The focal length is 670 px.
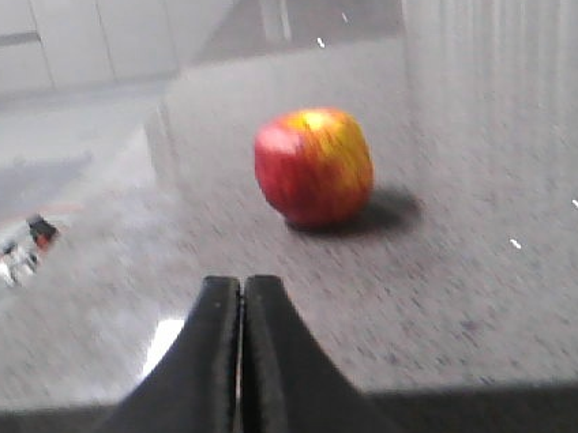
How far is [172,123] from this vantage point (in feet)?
2.140

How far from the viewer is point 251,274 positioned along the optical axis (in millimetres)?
373

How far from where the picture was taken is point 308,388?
87 mm

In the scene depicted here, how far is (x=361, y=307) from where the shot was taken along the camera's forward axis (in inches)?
13.14

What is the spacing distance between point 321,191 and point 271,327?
0.282 metres

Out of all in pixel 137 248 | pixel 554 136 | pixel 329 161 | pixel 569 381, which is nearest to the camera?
pixel 569 381

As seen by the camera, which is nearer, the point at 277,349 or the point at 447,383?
the point at 277,349

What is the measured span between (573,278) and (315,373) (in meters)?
0.276

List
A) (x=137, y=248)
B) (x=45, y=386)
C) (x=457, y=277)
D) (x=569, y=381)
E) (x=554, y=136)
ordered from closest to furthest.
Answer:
(x=569, y=381), (x=45, y=386), (x=457, y=277), (x=137, y=248), (x=554, y=136)

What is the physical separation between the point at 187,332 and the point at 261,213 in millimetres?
340

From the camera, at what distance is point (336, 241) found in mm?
393

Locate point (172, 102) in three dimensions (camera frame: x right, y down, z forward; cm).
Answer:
(-12.7, -12.4, 72.0)

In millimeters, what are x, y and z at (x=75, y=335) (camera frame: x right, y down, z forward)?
(-109, 61, 344)

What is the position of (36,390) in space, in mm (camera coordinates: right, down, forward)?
(-116, 79, 310)

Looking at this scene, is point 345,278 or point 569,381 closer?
point 569,381

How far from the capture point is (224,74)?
79.5 cm

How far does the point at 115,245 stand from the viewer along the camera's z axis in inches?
16.81

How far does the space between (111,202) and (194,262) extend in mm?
131

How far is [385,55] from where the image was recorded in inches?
29.94

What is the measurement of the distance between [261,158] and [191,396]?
318mm

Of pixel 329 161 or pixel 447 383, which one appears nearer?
pixel 447 383

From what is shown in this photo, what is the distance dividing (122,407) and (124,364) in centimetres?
24.5

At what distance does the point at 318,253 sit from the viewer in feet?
1.259
